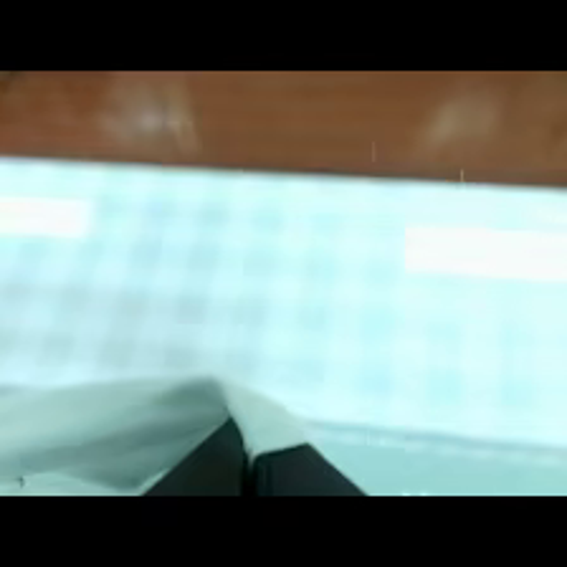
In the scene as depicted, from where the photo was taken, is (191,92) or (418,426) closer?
(418,426)

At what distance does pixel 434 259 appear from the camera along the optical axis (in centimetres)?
75.6

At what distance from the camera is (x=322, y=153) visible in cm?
85.4

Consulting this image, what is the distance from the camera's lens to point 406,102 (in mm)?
888

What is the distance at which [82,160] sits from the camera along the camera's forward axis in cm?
88.0

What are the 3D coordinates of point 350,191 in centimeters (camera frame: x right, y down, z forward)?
(14.7, -17.5, 81.9)

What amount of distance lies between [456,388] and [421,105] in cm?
45.7

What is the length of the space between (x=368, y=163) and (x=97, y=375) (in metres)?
0.481

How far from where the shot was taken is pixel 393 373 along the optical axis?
686 mm

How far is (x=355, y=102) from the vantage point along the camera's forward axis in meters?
0.896

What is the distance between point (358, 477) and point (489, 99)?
1.998 ft

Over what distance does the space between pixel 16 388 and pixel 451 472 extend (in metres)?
0.516

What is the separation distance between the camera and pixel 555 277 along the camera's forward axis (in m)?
0.732

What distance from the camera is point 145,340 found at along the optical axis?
2.393 feet

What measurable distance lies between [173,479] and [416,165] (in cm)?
78.3

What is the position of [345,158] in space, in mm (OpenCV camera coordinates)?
(145, -229, 847)

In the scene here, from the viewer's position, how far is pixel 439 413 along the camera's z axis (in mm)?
659

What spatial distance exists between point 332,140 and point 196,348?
0.384m

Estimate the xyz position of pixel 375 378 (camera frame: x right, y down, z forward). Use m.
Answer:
(0.153, 0.075, 0.685)
